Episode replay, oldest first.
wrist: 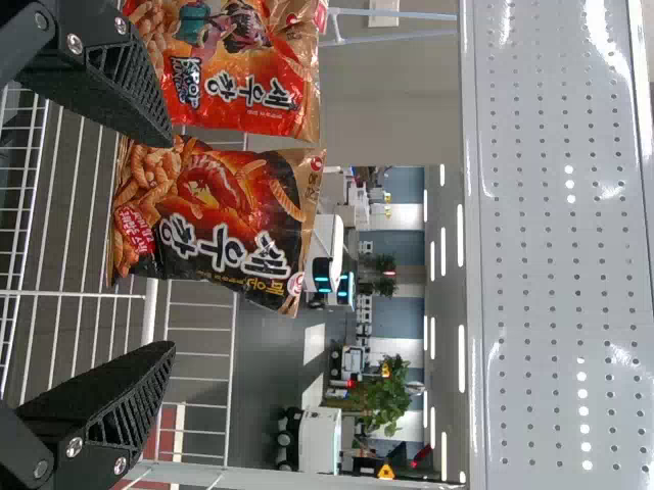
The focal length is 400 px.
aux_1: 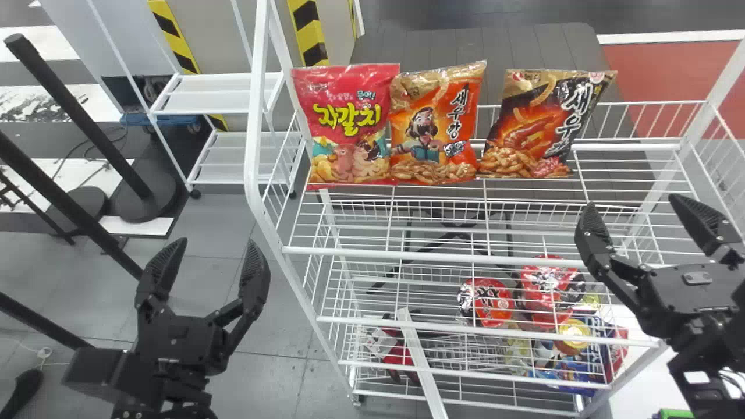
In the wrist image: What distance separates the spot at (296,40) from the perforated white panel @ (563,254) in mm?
around 355 millimeters

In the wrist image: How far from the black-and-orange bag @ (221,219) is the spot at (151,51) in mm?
around 180 millimeters

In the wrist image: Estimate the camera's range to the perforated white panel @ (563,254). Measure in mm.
around 398 millimeters

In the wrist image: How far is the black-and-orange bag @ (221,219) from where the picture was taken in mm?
around 369 millimeters

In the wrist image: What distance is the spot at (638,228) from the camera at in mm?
around 394 millimeters

